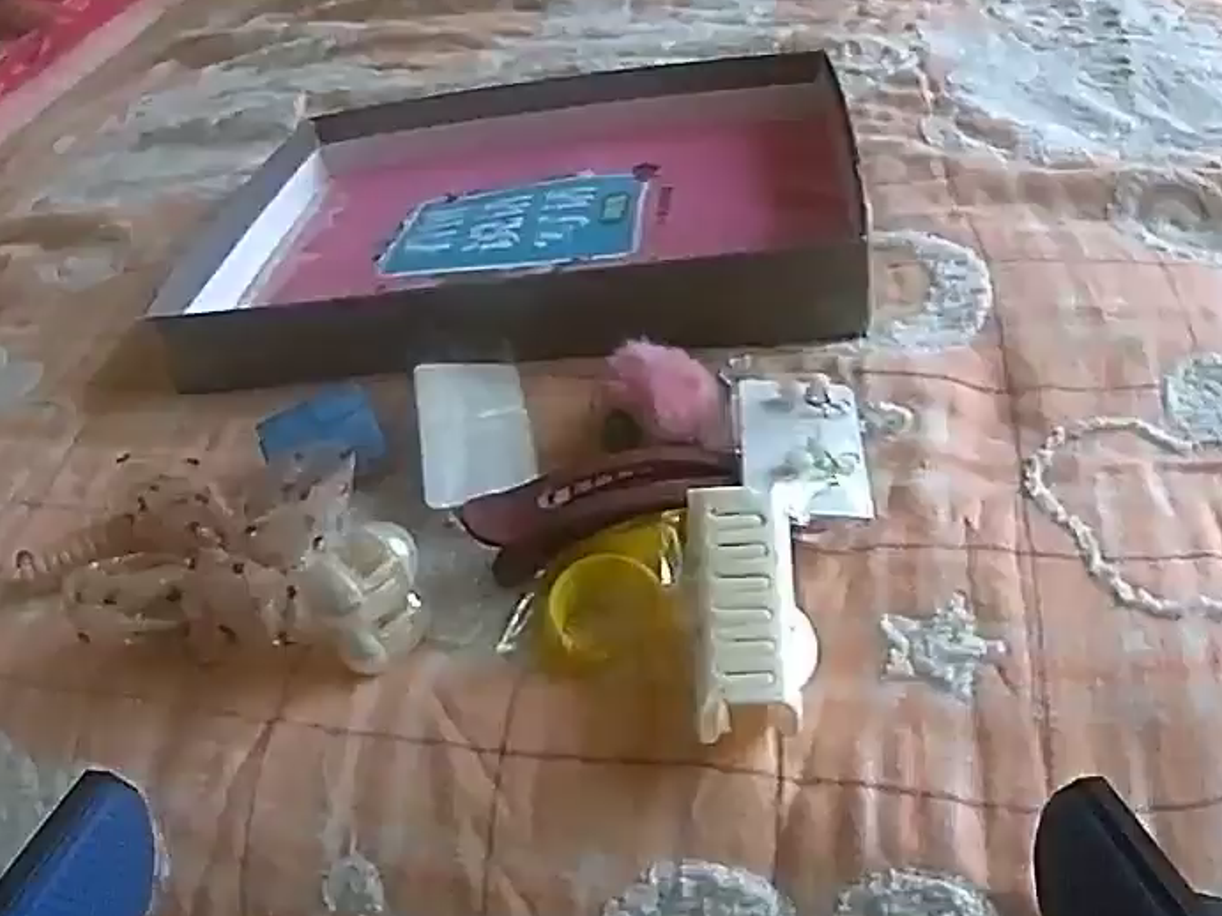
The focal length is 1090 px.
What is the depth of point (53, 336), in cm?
52.2
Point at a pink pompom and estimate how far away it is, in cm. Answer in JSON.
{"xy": [662, 382], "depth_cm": 35.9}
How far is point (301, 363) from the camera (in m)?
0.433
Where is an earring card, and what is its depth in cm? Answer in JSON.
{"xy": [805, 430], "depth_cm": 34.8}
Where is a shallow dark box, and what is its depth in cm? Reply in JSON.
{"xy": [499, 338], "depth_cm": 41.4}
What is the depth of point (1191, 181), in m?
0.428
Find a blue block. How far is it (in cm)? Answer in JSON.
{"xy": [322, 425], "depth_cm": 38.0}
